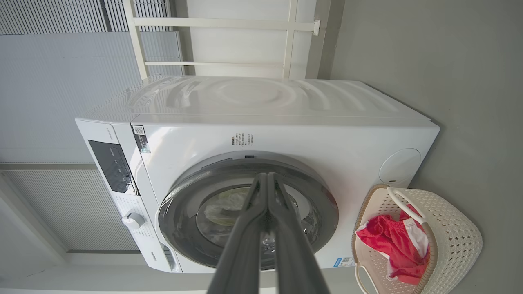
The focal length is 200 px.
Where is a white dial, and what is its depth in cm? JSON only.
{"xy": [133, 221], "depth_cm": 58.6}
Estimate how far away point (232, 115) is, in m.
0.456
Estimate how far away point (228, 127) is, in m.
0.422
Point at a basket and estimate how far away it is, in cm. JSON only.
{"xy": [451, 231], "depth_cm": 36.4}
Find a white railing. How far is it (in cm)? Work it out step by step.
Location: (289, 25)
Edges: (131, 39), (293, 39)
Apparent span = 293 − 131 = 162 px
Physical span ≈ 86.5 cm
Distance from the camera = focal length × physical span / apparent span = 200 × 86.5 / 162 = 106.8 cm
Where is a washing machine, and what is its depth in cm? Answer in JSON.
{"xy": [189, 133], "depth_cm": 42.8}
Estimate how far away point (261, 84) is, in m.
0.700
